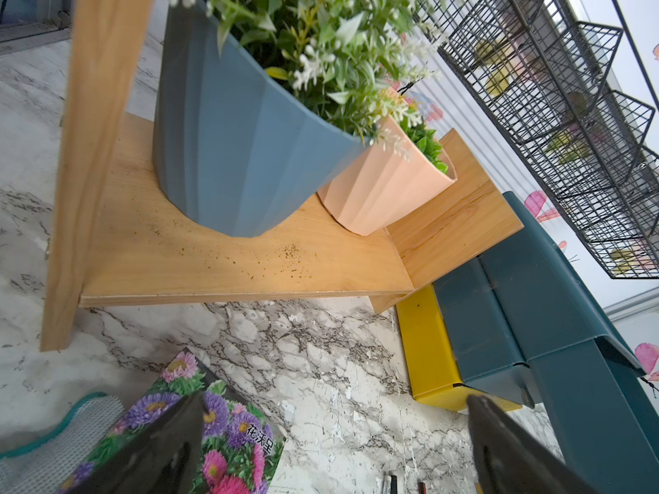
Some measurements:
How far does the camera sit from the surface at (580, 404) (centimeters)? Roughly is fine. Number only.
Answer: 24
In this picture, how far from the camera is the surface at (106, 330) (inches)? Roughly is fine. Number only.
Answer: 8
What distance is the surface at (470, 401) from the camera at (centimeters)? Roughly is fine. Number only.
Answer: 9
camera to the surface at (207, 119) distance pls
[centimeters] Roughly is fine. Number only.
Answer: 14
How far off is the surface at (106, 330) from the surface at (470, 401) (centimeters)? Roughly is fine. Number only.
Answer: 24
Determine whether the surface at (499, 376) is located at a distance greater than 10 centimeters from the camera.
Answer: yes
